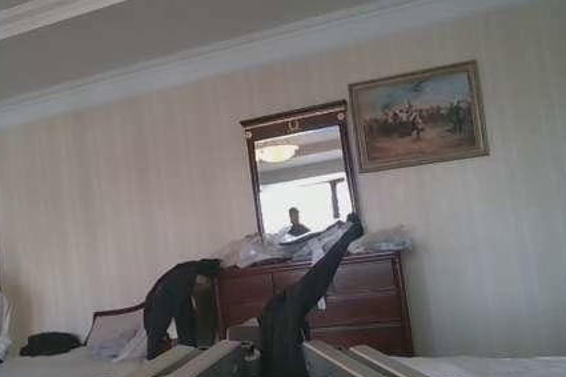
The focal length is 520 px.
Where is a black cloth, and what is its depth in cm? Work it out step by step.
Position in the image: (44, 344)
Endpoints: (26, 345), (79, 341)
Apparent size = √((79 - 26)² + (345 - 341)²) = 53 px
True size ≈ 41.1 cm
Depth = focal length · true size / apparent size = 520 · 41.1 / 53 = 403.2 cm
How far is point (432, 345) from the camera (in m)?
3.374
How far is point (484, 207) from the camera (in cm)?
329.8
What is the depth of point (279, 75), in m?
3.754
